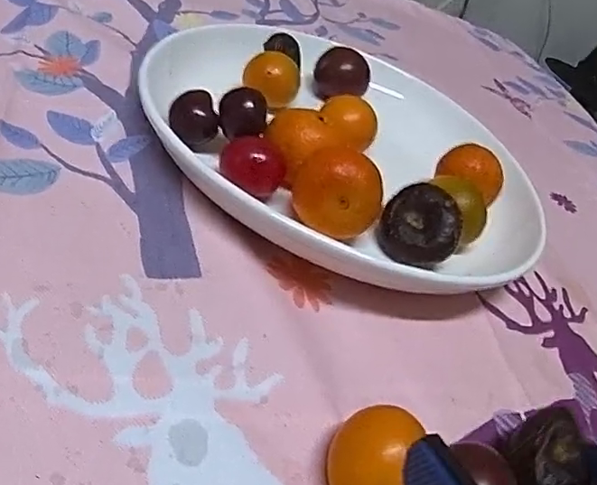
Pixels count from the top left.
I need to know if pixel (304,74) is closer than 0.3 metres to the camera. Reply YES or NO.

NO

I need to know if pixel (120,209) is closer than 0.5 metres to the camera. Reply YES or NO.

YES

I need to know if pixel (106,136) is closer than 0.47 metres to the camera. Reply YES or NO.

YES

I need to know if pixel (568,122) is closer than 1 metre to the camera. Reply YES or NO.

YES

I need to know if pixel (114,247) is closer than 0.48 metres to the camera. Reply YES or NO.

YES

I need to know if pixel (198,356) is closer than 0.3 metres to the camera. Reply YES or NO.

YES

